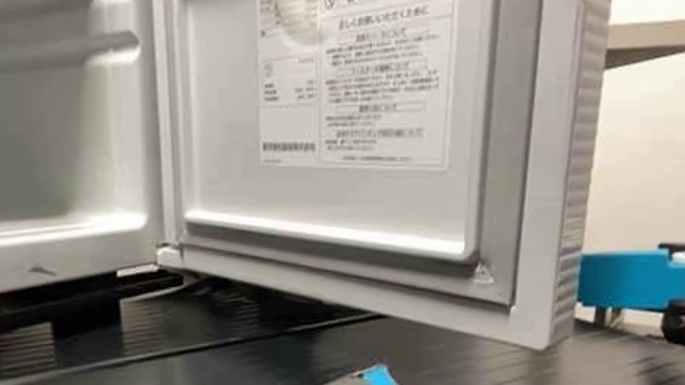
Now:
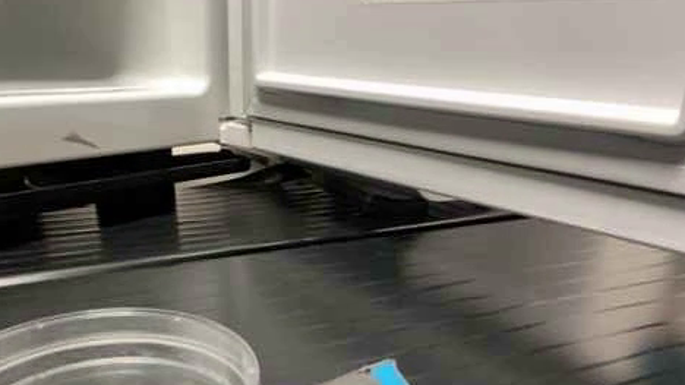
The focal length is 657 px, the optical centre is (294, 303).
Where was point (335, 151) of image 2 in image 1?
[249, 270]
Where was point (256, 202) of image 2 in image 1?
[188, 311]
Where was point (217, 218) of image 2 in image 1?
[156, 327]
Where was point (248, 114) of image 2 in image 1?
[179, 242]
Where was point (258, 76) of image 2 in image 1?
[186, 214]
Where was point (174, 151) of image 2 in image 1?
[119, 273]
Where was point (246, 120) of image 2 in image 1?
[178, 246]
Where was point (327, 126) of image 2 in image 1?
[241, 252]
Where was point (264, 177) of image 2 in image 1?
[194, 290]
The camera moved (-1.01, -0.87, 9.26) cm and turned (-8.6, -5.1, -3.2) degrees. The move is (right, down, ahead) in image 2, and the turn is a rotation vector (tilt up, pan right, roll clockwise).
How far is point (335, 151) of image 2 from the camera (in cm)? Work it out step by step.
In image 1: (249, 270)
Lens distortion: small
Without the rotation = (249, 270) rotated by (8.6, 5.1, 3.2) degrees = (312, 169)
Shift in x = 312 - 335 = -23 px
Pixels from centre = 312 - 294 = 18 px
Depth = (focal length · move right - pixels from centre · move ahead) / shift = (657 · (-1.01) - 18 · 9.26) / (-23) = (-663.57 - 166.68) / (-23) = -830.25 / (-23) = 36.1 cm
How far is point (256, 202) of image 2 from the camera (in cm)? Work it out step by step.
In image 1: (188, 311)
Lens distortion: small
Without the rotation = (188, 311) rotated by (8.6, 5.1, 3.2) degrees = (249, 208)
Shift in x = 249 - 256 = -7 px, too small to triangulate
Depth by eye ≈ 45.0 cm
